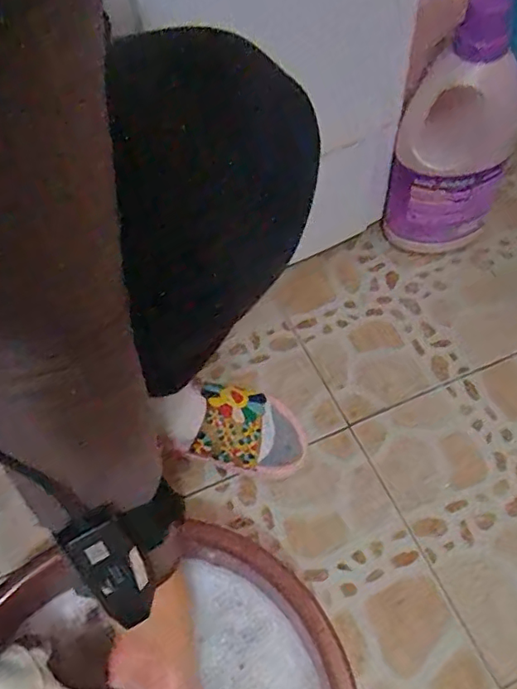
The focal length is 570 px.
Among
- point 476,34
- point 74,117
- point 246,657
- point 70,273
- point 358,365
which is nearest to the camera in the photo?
point 74,117

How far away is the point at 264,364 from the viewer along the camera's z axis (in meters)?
0.74

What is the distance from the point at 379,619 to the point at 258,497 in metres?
0.18

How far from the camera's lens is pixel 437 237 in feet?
2.62

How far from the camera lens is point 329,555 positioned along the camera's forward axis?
0.60 metres

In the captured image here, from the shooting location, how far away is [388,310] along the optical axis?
0.77 meters

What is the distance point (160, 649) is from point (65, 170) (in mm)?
339

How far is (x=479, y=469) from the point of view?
642mm

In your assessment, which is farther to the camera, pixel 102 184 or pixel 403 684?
pixel 403 684

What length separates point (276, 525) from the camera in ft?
2.07

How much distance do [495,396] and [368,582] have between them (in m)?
0.27

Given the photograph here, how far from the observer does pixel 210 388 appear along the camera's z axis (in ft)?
2.20

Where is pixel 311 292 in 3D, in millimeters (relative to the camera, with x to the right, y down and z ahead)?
(75, -73, 797)

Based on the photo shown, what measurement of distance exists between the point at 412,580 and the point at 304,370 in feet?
0.90

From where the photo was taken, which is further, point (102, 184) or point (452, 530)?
point (452, 530)

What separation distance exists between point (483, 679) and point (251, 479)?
0.30 m

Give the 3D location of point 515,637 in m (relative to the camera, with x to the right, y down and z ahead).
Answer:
(0.250, 0.284, 0.545)

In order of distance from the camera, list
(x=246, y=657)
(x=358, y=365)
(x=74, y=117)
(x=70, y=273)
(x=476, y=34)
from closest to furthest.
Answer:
(x=74, y=117) → (x=70, y=273) → (x=246, y=657) → (x=476, y=34) → (x=358, y=365)

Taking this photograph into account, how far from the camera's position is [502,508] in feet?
2.04

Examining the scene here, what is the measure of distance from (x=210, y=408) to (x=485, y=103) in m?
0.49

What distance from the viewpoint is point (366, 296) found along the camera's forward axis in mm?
791

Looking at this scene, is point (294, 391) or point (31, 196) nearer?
point (31, 196)

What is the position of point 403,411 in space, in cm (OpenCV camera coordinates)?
(17.8, 8.3, 69.1)
